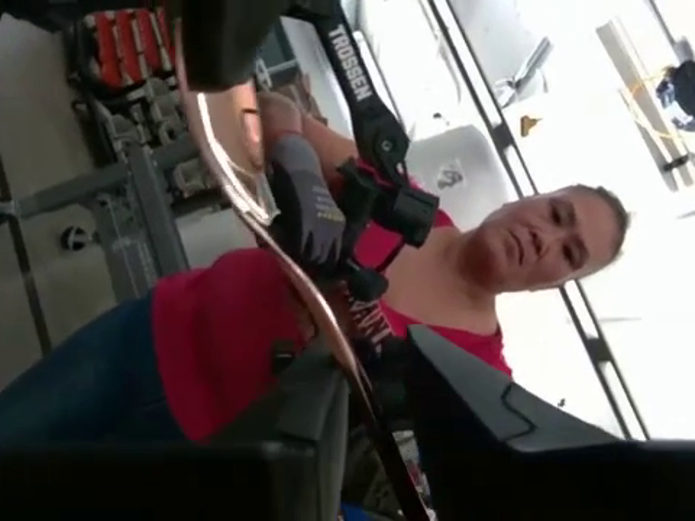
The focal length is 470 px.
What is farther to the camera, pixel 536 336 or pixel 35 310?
pixel 536 336

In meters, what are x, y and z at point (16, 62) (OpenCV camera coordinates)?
(-1.766, -1.055, 2.419)

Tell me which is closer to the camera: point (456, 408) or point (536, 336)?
point (456, 408)

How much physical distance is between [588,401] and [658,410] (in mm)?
354

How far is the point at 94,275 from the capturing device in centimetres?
234.4

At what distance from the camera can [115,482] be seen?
34 mm

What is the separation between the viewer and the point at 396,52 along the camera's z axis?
4101 mm

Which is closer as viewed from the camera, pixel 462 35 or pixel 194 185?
pixel 194 185

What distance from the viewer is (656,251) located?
2457 mm

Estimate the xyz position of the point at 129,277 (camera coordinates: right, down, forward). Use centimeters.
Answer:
(-84.1, 6.4, 177.2)

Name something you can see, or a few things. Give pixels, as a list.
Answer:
- copper spoon [298, 275]

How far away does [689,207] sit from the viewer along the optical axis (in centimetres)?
223.4

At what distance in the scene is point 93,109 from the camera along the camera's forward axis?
298.8cm

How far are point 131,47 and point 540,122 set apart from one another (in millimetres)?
2722

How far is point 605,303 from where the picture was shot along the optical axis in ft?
9.153

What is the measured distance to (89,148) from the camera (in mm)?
2943

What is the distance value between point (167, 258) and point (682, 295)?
8.256 feet

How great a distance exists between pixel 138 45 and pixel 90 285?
1.880 meters
